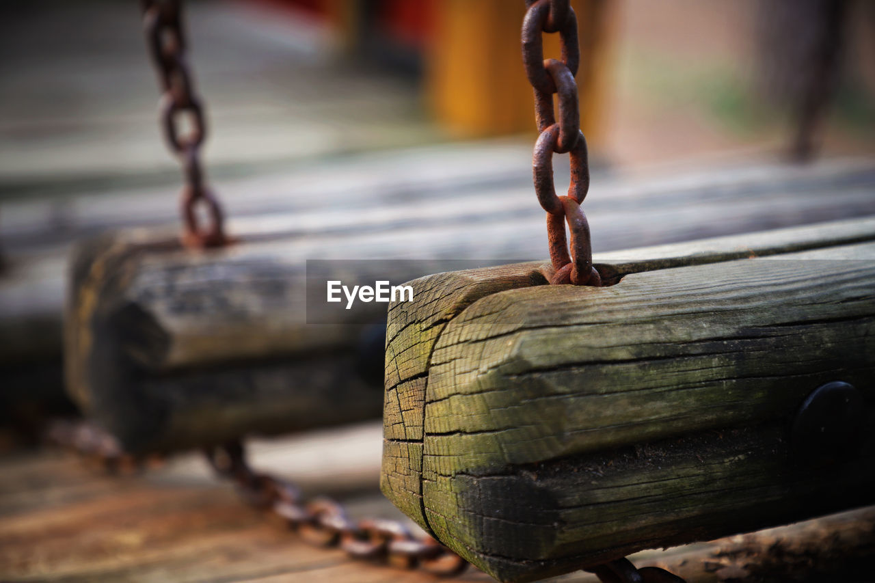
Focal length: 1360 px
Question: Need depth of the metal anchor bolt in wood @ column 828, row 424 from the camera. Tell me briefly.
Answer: Close to 57.6 cm.

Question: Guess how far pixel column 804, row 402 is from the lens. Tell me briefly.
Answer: 57.4 cm or so.

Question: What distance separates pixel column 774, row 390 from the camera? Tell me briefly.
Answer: 56.9 cm, roughly.

